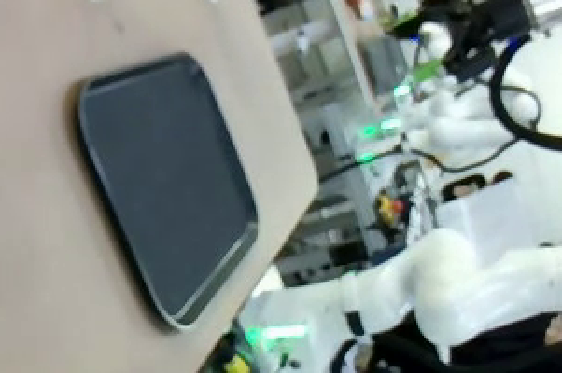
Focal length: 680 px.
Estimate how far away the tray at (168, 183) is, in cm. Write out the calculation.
Real span ≈ 26.1 cm
Edge pixels: (126, 69), (216, 292)
Span in pixels = √((216 - 126)² + (292 - 69)²) = 240 px
Depth = focal length × real span / span in pixels = 680 × 26.1 / 240 = 74.0 cm
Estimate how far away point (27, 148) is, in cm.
52.9
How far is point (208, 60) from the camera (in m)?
0.936
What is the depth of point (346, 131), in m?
2.915
